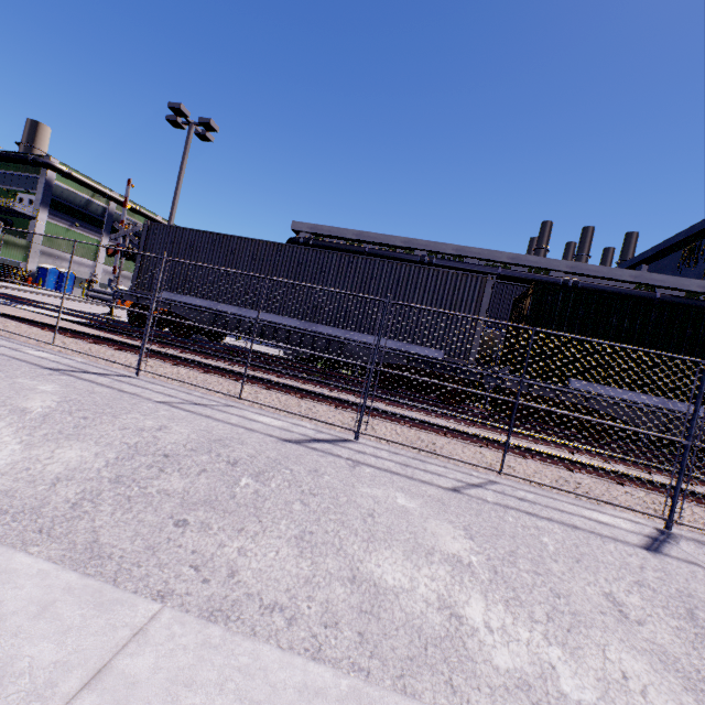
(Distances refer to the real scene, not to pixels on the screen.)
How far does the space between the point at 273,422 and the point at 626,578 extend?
4.40 metres

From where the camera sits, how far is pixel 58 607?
1349mm

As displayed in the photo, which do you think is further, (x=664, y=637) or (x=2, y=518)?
(x=664, y=637)

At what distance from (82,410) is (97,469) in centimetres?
122

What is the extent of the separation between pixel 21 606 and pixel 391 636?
1895 mm

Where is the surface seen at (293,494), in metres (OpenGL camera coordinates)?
(-0.54, -1.30, -3.24)

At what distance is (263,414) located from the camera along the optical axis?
5.70 meters

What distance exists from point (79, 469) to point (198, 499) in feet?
3.75

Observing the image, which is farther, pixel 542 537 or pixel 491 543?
pixel 542 537

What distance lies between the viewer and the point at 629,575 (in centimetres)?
329

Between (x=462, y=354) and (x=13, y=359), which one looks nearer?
(x=13, y=359)

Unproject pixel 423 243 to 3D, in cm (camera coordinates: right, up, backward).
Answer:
(552, 844, -2741)

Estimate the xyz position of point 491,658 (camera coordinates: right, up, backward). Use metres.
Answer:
(0.85, -1.87, -2.15)

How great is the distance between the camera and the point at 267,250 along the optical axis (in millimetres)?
11867

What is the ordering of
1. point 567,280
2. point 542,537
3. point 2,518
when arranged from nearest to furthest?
point 2,518
point 542,537
point 567,280

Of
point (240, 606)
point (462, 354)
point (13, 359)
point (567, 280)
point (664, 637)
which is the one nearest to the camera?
point (240, 606)

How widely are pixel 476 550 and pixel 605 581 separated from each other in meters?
1.34

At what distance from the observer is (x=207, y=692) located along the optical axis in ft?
3.82

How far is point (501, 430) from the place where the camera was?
8.05m

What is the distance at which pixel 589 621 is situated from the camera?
2.50 m

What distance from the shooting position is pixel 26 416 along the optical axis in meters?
3.76

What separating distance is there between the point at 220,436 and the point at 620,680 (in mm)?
3907

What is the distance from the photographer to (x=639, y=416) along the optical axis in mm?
9109
